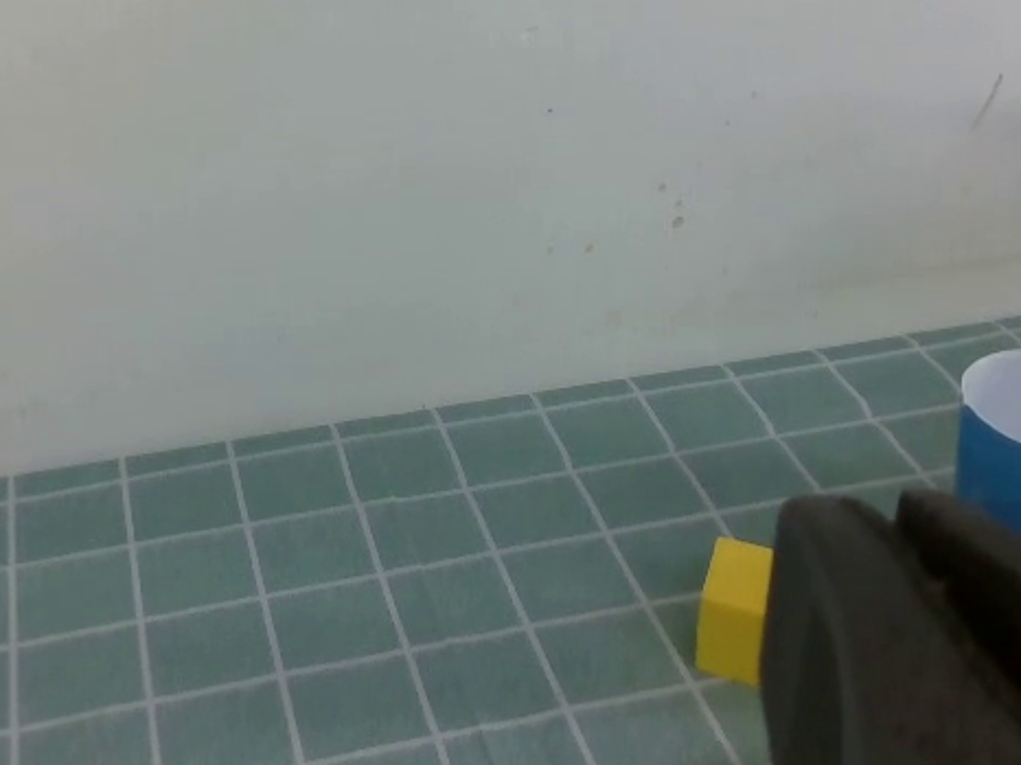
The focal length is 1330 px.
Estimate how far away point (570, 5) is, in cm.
60.5
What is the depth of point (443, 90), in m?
0.611
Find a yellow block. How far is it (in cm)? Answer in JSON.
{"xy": [741, 566], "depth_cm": 53.1}
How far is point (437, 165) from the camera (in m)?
0.631
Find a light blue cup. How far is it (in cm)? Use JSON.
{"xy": [1013, 391], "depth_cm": 46.3}
